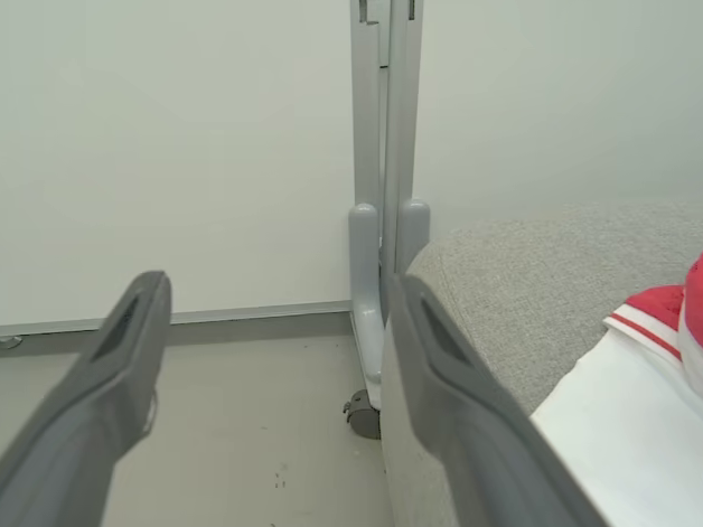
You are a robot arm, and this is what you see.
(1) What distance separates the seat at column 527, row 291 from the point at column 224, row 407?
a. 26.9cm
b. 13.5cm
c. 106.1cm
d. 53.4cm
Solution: d. 53.4cm
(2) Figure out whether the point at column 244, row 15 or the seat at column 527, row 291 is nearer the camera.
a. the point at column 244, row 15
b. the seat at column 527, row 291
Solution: b. the seat at column 527, row 291
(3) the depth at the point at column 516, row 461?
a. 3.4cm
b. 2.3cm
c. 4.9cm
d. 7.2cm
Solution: d. 7.2cm
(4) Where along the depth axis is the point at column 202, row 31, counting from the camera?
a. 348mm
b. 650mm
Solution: b. 650mm
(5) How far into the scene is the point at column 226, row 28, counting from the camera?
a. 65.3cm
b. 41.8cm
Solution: a. 65.3cm
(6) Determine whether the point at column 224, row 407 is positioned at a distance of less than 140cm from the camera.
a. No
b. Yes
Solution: b. Yes
